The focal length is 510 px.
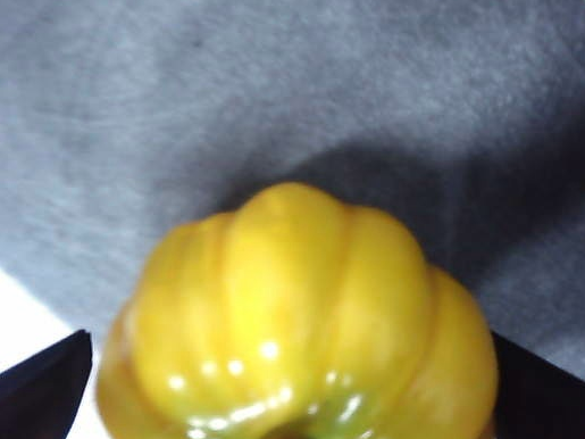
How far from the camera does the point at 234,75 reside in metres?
0.116

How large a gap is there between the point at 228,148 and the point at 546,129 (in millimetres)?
71

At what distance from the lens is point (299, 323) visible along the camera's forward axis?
8.0 centimetres

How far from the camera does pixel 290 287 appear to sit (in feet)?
0.265

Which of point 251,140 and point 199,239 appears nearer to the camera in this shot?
point 199,239

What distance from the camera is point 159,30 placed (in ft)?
0.374

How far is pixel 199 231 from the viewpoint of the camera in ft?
0.314

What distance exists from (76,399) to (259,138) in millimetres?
72

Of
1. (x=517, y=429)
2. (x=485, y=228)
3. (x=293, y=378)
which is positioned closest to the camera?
(x=293, y=378)

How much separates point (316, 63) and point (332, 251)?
0.159ft

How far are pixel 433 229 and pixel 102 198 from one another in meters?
0.084

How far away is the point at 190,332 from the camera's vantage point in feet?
0.272

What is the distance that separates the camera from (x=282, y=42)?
11.2 centimetres

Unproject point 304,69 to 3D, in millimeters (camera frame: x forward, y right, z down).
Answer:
(114, 3, -33)

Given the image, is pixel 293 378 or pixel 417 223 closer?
pixel 293 378

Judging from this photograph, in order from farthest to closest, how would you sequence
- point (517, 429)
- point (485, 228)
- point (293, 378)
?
point (485, 228) > point (517, 429) > point (293, 378)

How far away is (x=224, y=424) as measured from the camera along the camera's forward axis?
0.081 m

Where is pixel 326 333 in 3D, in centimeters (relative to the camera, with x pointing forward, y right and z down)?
(8.0, 0.5, 1.8)

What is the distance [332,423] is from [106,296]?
8.6cm

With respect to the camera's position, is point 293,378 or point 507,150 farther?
point 507,150

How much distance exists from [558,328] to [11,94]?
5.77 inches

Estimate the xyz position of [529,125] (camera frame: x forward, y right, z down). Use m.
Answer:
(0.113, 0.051, -0.020)

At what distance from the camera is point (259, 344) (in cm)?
8.0
